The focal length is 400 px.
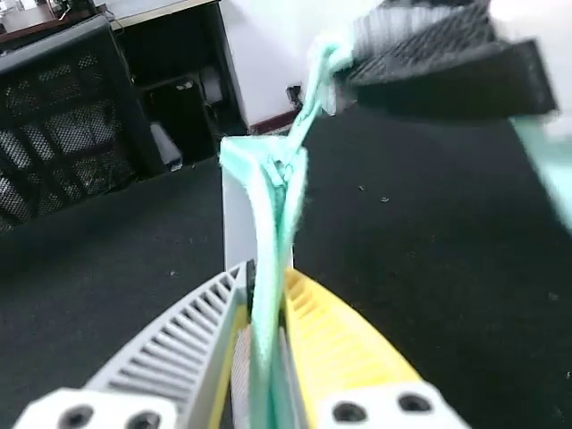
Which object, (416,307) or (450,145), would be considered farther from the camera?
(450,145)

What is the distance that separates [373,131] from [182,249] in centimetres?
28.8

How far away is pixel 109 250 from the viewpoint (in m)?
0.507

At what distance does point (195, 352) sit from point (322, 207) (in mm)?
368

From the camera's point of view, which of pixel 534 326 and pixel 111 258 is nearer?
pixel 534 326

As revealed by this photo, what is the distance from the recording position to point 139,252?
48.7 centimetres

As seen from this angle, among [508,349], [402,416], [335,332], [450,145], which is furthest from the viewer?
[450,145]

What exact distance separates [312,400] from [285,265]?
49 millimetres

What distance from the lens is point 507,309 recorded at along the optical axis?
12.08 inches

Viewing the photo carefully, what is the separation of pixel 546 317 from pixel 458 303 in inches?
2.33

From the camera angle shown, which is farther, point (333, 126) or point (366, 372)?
point (333, 126)

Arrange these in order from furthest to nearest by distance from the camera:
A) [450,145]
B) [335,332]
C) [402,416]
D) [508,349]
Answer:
1. [450,145]
2. [508,349]
3. [335,332]
4. [402,416]

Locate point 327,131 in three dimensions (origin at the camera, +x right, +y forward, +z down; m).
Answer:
(0.059, 0.572, -0.116)

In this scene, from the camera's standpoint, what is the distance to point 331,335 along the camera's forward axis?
0.100 metres

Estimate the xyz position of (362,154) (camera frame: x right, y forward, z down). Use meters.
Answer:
(0.096, 0.508, -0.075)

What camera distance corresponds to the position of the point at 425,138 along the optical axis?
19.41 inches

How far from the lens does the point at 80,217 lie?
0.580m

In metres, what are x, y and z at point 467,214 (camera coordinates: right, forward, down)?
(0.174, 0.388, 0.001)

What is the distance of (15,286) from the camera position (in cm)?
50.9

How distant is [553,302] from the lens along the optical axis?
11.84 inches

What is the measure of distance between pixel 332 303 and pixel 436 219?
313mm

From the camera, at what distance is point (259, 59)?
5.105 feet
